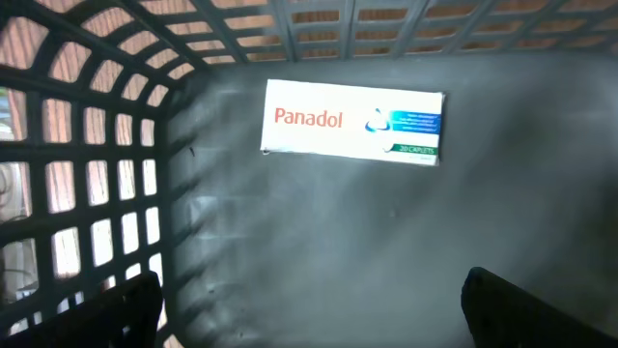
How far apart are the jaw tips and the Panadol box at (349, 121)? 0.141 m
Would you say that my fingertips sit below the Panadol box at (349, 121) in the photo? yes
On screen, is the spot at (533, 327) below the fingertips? yes
